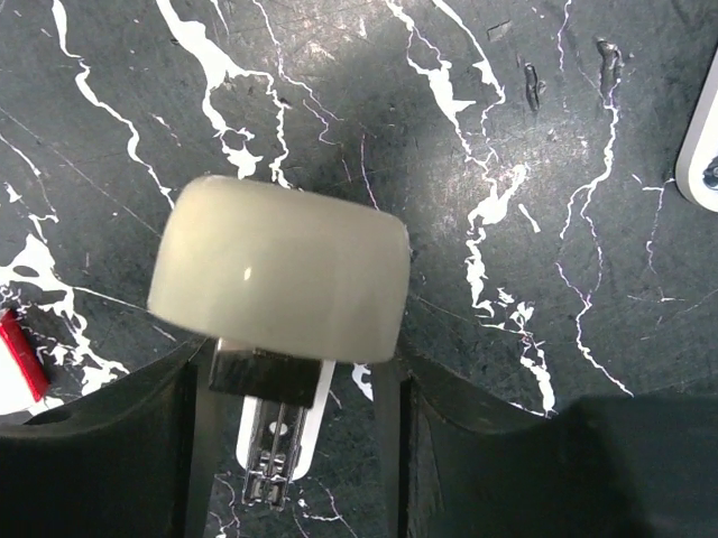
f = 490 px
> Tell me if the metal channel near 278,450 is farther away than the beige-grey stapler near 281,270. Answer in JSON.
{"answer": true}
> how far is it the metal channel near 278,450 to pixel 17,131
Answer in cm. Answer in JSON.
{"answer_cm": 13.7}
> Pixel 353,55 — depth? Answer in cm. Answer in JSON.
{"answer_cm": 14.3}
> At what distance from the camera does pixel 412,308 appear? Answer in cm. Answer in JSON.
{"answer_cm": 17.3}
